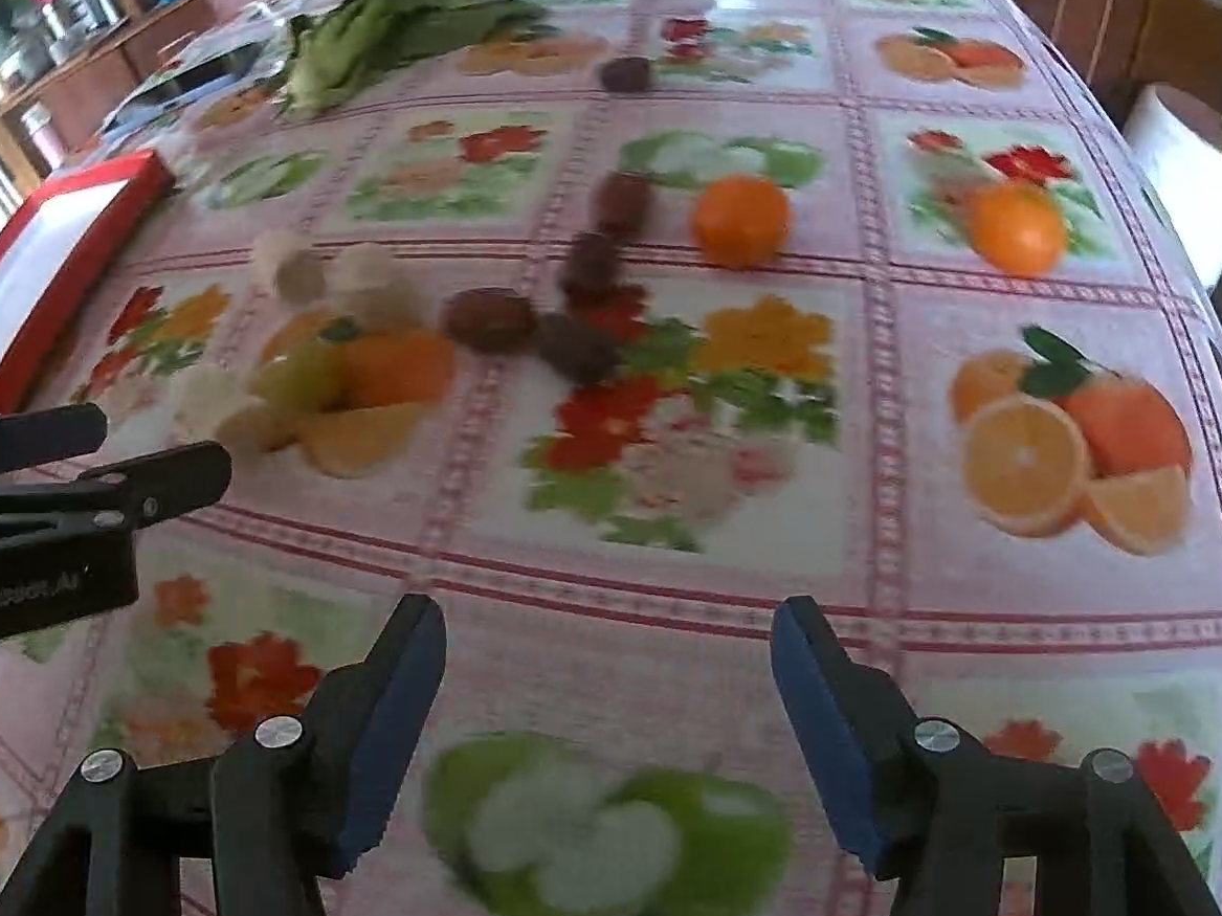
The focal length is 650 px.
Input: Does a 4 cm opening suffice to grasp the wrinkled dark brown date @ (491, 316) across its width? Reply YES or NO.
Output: YES
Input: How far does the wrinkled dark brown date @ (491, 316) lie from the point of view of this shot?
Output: Its depth is about 19.4 cm.
